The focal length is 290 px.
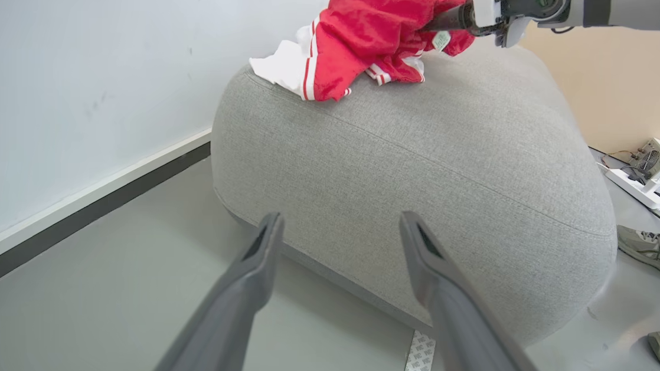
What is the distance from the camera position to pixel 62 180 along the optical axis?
454 mm

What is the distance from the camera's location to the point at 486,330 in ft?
0.198

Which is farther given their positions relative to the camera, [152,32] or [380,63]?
[152,32]

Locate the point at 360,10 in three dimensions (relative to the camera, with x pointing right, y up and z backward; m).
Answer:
(0.039, 0.218, -0.362)

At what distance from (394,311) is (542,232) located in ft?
0.787

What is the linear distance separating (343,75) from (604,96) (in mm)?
1555

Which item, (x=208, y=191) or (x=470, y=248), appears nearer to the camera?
(x=470, y=248)

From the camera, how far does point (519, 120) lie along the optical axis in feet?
1.242

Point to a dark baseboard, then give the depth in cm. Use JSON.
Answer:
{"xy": [74, 221], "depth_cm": 49.3}

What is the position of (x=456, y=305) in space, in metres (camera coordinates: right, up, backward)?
(0.031, -0.030, -0.068)

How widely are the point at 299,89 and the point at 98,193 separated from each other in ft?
1.427

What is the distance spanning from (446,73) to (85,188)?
24.79 inches

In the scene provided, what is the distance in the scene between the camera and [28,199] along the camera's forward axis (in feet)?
1.372

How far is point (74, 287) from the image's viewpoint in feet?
1.419

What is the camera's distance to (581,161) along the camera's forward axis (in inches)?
13.78

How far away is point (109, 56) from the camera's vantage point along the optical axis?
439 mm

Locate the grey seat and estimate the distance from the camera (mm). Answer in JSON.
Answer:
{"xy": [429, 167], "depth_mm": 321}

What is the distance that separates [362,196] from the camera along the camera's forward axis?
345 millimetres
